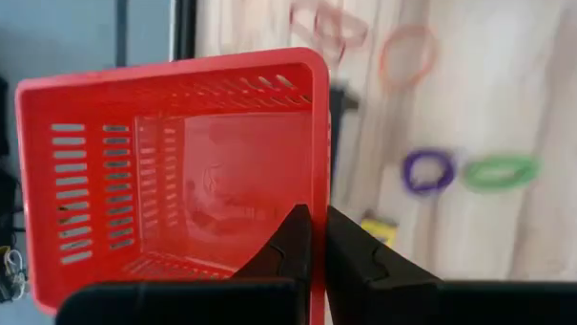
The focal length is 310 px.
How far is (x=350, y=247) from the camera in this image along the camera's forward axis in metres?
0.073

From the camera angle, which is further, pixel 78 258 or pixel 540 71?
pixel 540 71

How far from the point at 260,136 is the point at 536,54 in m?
0.283

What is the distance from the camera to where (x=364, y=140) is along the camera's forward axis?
1.129 feet

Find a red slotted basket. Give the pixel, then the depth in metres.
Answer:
(171, 175), 0.191 metres

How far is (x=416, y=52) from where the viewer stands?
31.9cm

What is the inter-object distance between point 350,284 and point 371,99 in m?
0.298

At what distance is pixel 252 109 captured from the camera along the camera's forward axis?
6.48 inches

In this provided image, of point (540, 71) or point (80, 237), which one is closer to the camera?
point (80, 237)

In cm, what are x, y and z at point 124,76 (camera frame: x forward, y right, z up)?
(11.4, -6.1, 3.2)

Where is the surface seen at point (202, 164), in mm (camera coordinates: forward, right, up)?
(185, -51, -1)

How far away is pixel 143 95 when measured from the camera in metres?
0.138

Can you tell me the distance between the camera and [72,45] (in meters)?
1.630

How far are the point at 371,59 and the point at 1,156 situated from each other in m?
2.402

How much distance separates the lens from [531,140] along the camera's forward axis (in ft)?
0.960

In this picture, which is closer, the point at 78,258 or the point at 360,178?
the point at 78,258

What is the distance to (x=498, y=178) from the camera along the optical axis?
30.4cm

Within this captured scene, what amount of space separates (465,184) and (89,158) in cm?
32.7
